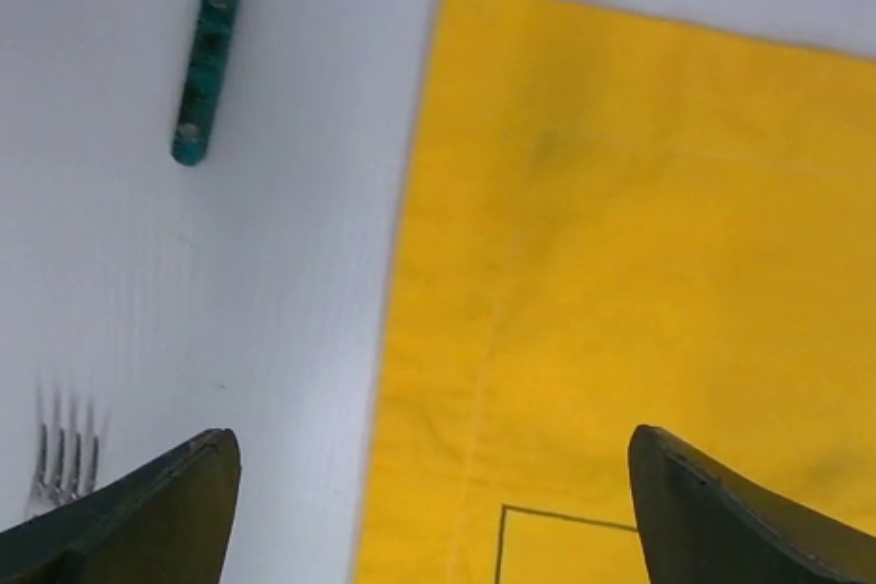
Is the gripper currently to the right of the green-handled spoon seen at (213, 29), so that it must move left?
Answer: yes
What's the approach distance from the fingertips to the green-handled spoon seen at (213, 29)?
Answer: 162 mm ahead.
